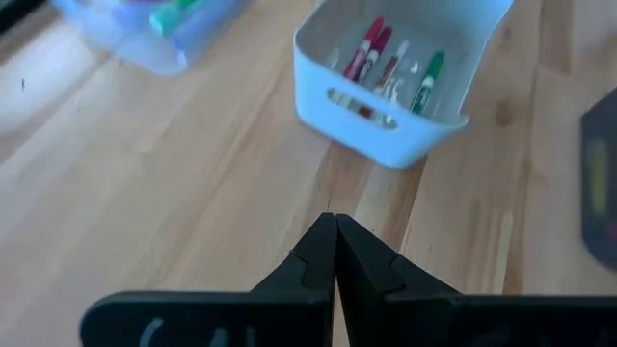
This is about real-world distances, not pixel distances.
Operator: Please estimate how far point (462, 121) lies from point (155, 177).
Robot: 23.4 cm
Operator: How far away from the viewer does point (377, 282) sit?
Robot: 6.3 cm
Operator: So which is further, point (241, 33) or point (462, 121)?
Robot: Point (241, 33)
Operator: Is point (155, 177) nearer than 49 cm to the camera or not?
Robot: Yes
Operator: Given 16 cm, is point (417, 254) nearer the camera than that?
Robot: No
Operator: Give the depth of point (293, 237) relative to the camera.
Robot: 24.3 cm
